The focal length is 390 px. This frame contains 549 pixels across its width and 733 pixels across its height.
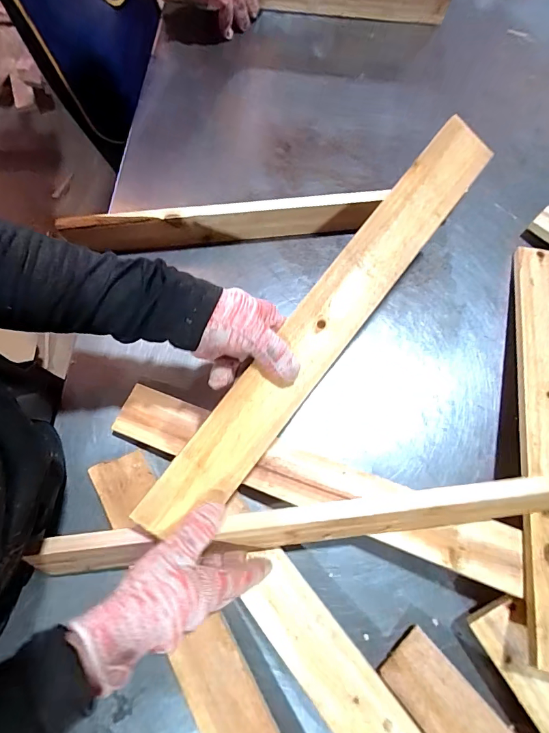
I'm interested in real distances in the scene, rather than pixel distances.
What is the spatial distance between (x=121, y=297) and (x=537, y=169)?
24.41 inches

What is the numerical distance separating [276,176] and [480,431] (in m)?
0.447

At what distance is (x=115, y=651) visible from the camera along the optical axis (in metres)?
0.275

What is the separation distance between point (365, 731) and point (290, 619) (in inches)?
4.17

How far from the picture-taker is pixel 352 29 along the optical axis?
2.215 ft

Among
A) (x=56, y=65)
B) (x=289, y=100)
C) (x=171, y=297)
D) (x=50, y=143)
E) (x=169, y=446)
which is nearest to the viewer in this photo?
(x=171, y=297)

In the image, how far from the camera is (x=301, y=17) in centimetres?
66.8

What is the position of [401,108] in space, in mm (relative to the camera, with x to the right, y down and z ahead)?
(195, -395, 606)

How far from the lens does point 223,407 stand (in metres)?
0.349

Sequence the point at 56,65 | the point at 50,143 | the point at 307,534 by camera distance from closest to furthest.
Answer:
1. the point at 307,534
2. the point at 56,65
3. the point at 50,143

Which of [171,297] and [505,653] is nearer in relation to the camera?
[171,297]

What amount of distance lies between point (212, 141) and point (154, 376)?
0.377 meters

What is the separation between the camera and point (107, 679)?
10.56 inches

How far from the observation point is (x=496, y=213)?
0.558m

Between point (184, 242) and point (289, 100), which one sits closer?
point (184, 242)

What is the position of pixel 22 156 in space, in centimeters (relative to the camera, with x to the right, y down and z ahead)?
(-98.0, -81.3, 153.4)

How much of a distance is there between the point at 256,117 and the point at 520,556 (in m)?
0.672

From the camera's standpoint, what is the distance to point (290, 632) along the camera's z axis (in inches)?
14.78

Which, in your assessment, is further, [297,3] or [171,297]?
[297,3]

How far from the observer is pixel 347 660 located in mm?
366

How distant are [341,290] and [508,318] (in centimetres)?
27.7

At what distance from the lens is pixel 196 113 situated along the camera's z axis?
0.633m

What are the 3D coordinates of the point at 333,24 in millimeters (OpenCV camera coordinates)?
(100, -576, 667)
